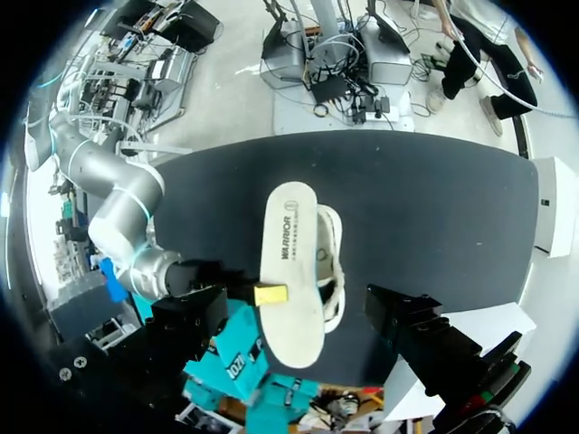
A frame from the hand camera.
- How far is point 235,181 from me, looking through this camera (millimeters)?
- 406 mm.
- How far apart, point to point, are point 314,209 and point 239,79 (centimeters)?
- 147.1 cm.
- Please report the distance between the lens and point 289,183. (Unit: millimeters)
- 236 mm.
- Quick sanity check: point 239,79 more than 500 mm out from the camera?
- Yep.
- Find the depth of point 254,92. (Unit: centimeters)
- 109.4 cm.
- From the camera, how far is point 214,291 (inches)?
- 3.6 in.
